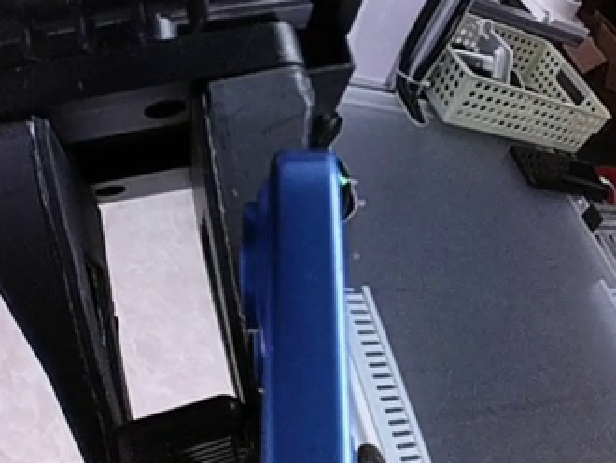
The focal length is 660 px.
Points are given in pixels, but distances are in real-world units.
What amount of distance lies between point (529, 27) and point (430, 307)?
2.888 feet

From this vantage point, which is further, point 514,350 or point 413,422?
point 514,350

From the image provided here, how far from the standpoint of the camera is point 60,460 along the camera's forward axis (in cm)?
39.4

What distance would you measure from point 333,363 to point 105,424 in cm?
6.7

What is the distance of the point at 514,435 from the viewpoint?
0.547 metres

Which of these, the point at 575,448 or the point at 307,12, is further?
the point at 575,448

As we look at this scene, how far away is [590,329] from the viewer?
68.6cm

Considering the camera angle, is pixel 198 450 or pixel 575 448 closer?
pixel 198 450

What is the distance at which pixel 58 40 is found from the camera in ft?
0.351

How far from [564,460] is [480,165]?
0.405m

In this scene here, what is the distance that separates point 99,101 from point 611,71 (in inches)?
120.98

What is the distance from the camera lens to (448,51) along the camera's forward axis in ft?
2.698

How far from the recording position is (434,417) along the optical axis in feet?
1.740

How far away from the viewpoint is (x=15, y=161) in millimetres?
102

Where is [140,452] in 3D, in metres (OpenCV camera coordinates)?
(-0.029, 0.039, 0.109)

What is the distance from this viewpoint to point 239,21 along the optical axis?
12.0 cm

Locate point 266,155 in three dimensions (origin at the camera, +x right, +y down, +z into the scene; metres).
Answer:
(-0.007, -0.013, 0.115)

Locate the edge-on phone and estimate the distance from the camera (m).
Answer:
(303, 389), 0.060 m
